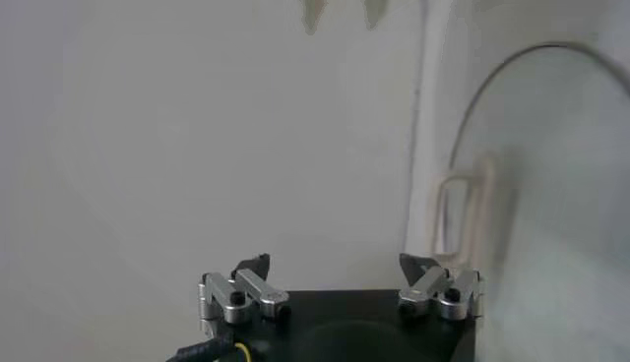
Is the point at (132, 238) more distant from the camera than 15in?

yes

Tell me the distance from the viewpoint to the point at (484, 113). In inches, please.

13.1in

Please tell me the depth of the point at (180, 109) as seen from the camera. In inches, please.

25.1in

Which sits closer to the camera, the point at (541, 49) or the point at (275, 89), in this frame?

the point at (541, 49)

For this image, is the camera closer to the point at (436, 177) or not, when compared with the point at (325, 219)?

yes

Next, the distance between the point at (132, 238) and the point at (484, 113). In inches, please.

27.9in

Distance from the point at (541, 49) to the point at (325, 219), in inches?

18.8in

